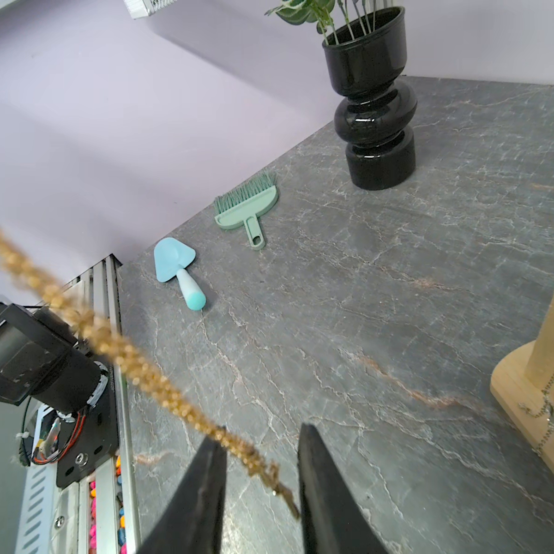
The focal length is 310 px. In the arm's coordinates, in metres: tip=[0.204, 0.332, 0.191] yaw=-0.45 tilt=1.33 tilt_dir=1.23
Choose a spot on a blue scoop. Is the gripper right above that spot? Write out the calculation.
Blue scoop: at (178, 268)
Spot straight below the gripper: (366, 552)
Offset right in the image: about -0.211 m
Offset up in the image: about 0.331 m
Image right, in the arm's axes = (cos(yaw), sin(yaw)) = (cos(-0.45), sin(-0.45)) = (0.900, -0.435)
Image up, in the arm's axes = (-sin(yaw), cos(yaw)) = (0.435, 0.900)
Move = offset right * image right + offset up * image up = -0.211 * (0.900, -0.435) + 0.331 * (0.435, 0.900) = (-0.046, 0.390) m
New position = tip + move = (0.204, 0.332) + (-0.046, 0.390) = (0.158, 0.722) m
Length of the move = sqrt((-0.046)^2 + 0.390^2) = 0.393 m
Lined up (within 0.02 m)? 0.393 >= 0.02, so no
